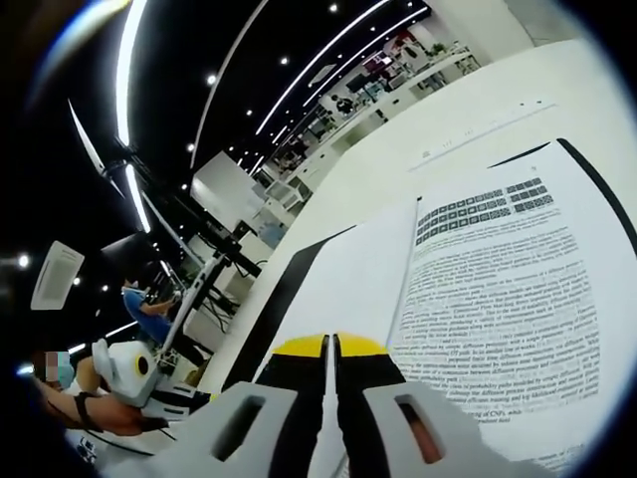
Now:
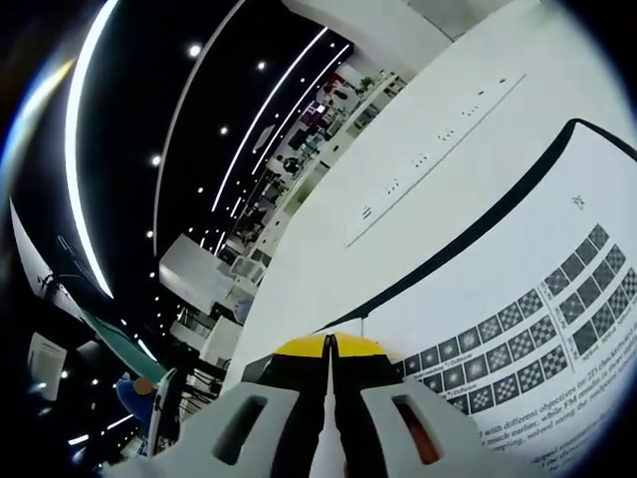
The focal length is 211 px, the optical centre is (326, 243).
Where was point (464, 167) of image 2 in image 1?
[492, 143]
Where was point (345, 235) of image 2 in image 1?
[405, 165]
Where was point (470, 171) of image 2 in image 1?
[494, 146]
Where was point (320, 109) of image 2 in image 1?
[386, 60]
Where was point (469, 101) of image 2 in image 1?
[512, 106]
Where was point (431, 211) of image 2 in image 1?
[466, 160]
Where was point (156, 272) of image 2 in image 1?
[189, 184]
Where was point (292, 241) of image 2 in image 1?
[348, 168]
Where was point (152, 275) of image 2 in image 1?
[184, 187]
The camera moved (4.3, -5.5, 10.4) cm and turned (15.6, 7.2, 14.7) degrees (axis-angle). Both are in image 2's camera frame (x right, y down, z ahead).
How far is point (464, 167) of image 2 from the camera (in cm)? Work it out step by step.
Same point in image 1: (492, 143)
Lens distortion: too large to triangulate
Estimated depth: about 13.1 cm
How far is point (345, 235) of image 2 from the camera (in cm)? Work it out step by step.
Same point in image 1: (405, 165)
Lens distortion: too large to triangulate
Estimated depth: about 26.9 cm
